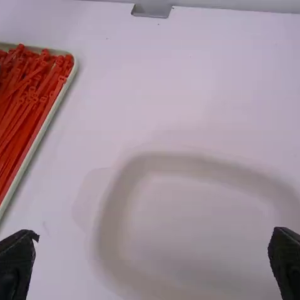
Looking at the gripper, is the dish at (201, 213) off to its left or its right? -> Right, as far as I can tell.
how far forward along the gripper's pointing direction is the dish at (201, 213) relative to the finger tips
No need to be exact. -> I'd say 0.13 m.
